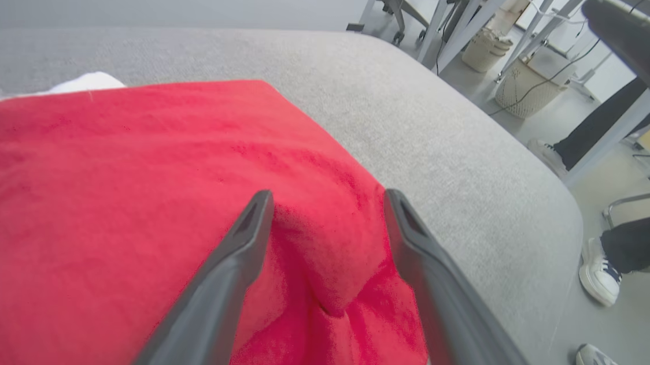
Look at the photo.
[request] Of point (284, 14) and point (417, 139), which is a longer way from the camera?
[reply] point (284, 14)
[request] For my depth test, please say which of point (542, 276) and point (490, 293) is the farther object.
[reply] point (542, 276)
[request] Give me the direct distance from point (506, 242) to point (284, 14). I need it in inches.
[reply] 22.9 in
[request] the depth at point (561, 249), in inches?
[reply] 12.3 in
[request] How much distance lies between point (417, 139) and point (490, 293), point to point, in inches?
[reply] 7.5 in
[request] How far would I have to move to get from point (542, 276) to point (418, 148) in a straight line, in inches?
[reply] 7.2 in
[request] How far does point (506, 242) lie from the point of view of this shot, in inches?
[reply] 11.7 in
